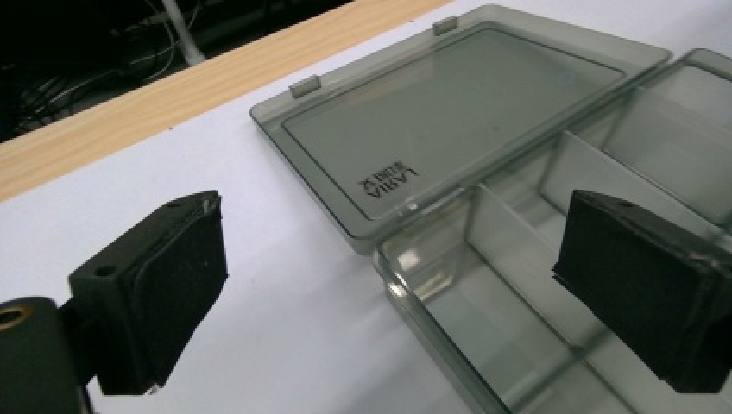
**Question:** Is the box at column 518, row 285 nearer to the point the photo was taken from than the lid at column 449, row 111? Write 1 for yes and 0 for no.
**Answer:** 1

